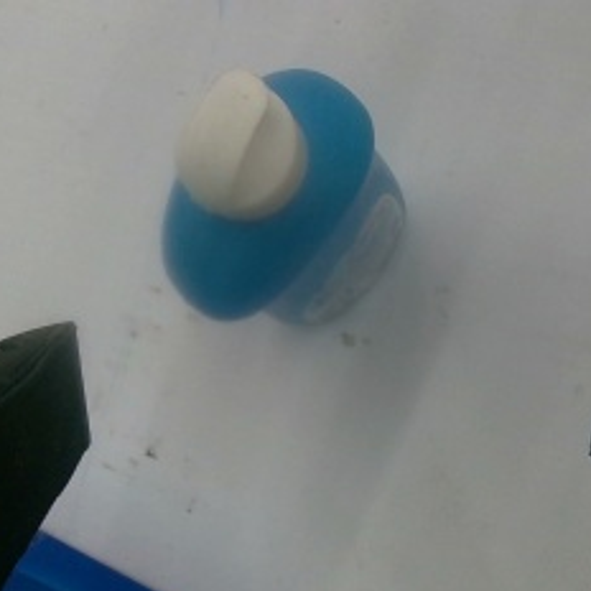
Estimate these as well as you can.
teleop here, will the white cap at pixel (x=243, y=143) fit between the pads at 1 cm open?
No.
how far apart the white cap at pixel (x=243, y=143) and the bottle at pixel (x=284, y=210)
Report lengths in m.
0.024
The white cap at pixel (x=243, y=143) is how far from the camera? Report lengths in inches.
5.1
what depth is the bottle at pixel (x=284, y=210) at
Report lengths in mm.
146
